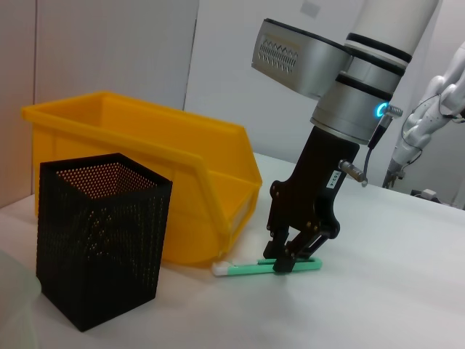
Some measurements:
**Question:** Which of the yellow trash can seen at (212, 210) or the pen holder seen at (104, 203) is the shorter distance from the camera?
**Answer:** the pen holder

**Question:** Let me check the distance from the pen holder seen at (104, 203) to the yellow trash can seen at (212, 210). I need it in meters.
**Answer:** 0.118 m

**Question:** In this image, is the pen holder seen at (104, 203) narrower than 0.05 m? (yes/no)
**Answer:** no

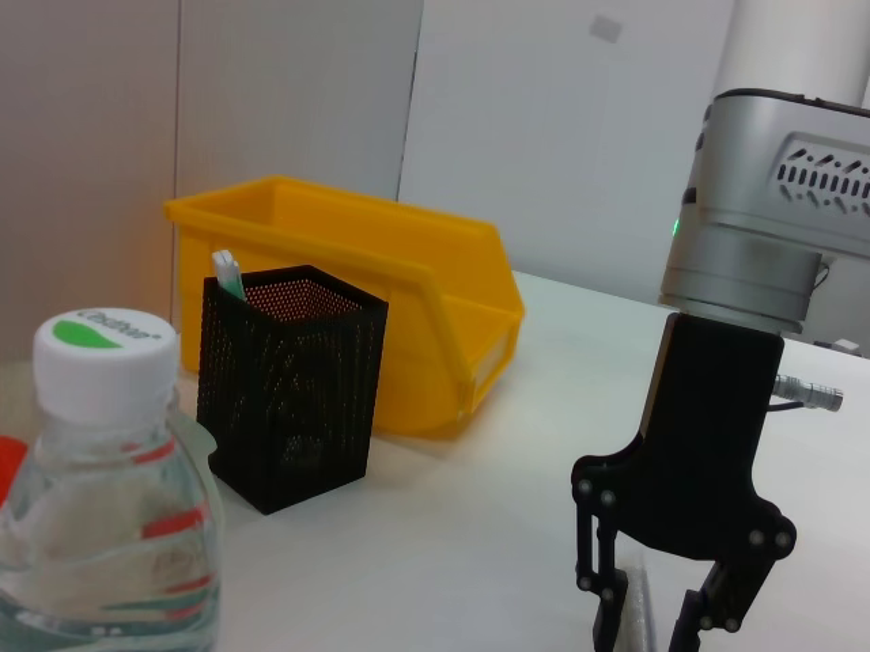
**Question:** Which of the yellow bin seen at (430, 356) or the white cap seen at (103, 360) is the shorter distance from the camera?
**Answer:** the white cap

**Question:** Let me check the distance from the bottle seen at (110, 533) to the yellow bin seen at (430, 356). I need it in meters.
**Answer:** 0.303 m

